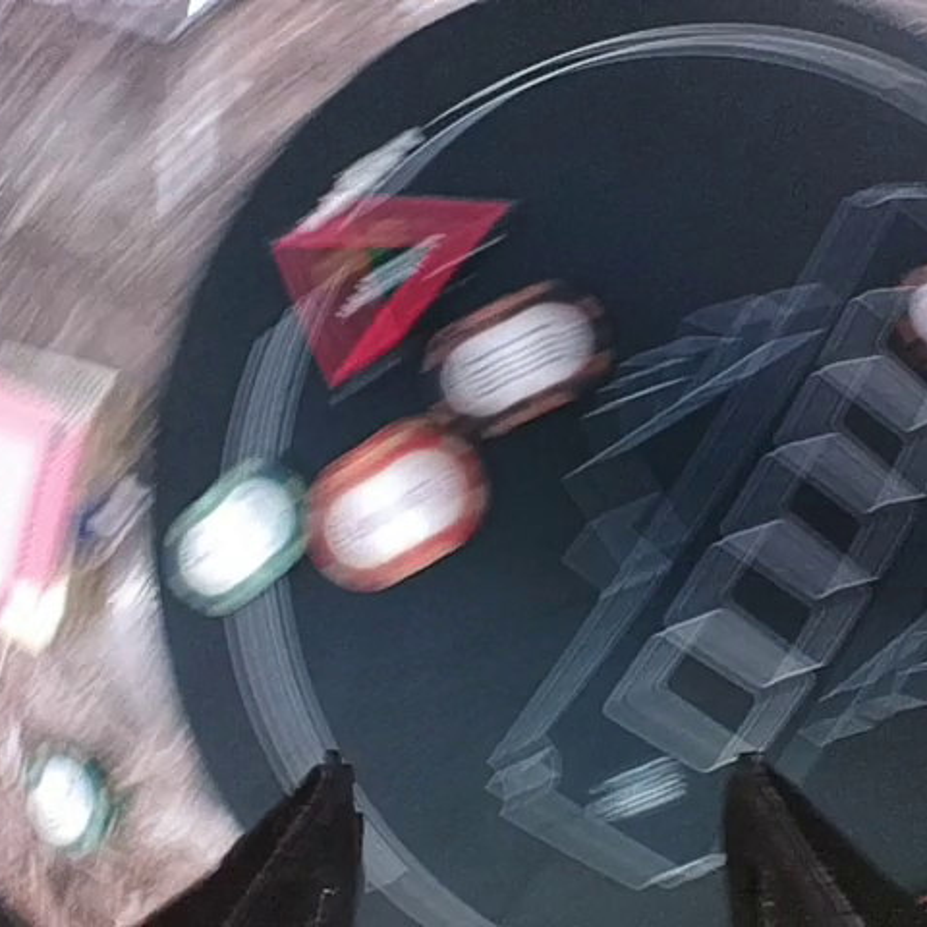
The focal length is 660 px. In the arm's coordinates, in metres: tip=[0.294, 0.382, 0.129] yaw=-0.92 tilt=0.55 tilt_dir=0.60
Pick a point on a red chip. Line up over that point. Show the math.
Red chip: at (400, 501)
Going straight down, the gripper lands at: (531, 664)
Error right in the image ≈ -0.040 m
Error up in the image ≈ 0.052 m
Image right, in the arm's axes = (cos(yaw), sin(yaw)) = (cos(-0.92), sin(-0.92)) = (0.606, -0.796)
Image up, in the arm's axes = (-sin(yaw), cos(yaw)) = (0.796, 0.606)
Move = error right · image right + error up · image up = -0.040 · (0.606, -0.796) + 0.052 · (0.796, 0.606) = (0.017, 0.063) m
Target = tip + move = (0.294, 0.382) + (0.017, 0.063) = (0.311, 0.445) m
Length of the move = √(0.017² + 0.063²) = 0.065 m
Lined up before the move (within 0.02 m)? 0.065 ≥ 0.02, so no
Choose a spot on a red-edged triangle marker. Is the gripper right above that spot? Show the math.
Red-edged triangle marker: at (367, 271)
Going straight down, the gripper lands at: (531, 664)
Error right in the image ≈ -0.053 m
Error up in the image ≈ 0.127 m
Image right, in the arm's axes = (cos(yaw), sin(yaw)) = (cos(-0.92), sin(-0.92)) = (0.606, -0.796)
Image up, in the arm's axes = (-sin(yaw), cos(yaw)) = (0.796, 0.606)
Move = error right · image right + error up · image up = -0.053 · (0.606, -0.796) + 0.127 · (0.796, 0.606) = (0.069, 0.119) m
Target = tip + move = (0.294, 0.382) + (0.069, 0.119) = (0.363, 0.501) m
Length of the move = √(0.069² + 0.119²) = 0.138 m
Lined up (within 0.02 m)? 0.138 ≥ 0.02, so no
